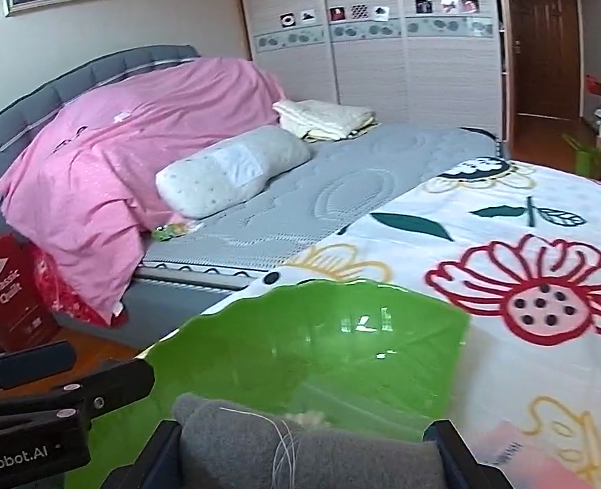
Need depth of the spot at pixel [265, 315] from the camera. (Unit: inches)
10.7 in

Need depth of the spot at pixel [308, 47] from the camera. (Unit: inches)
136.8 in

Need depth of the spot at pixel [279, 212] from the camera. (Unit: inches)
53.7 in

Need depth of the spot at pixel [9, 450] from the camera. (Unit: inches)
3.6 in

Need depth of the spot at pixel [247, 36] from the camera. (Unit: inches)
143.0 in

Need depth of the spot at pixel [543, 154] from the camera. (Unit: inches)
116.2 in

